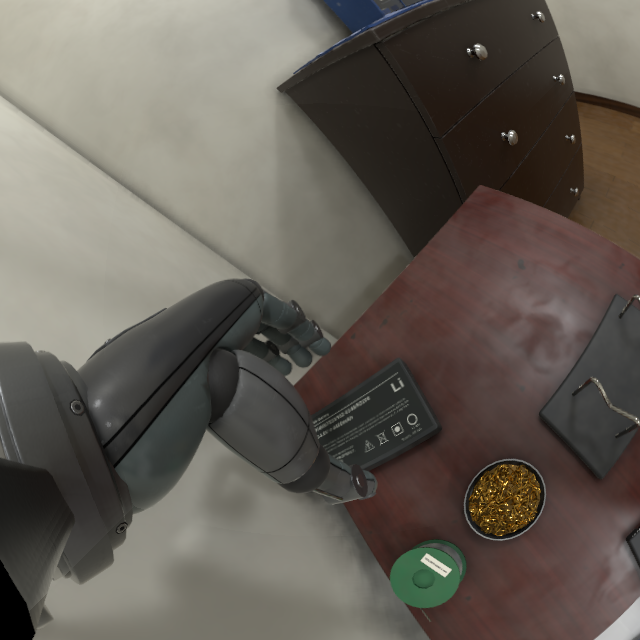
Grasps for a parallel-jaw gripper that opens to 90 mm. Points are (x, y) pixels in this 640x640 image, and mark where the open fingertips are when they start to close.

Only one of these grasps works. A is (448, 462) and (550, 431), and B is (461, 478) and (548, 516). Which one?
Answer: B

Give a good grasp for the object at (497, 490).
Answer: [[454, 494], [557, 496]]

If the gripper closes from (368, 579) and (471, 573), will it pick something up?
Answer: No

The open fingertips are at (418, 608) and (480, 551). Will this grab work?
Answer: Yes

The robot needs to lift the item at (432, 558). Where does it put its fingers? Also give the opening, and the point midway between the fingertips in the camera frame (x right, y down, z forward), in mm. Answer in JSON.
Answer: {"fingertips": [[397, 544], [467, 593]], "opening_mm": 76, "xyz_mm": [87, 195, 139]}

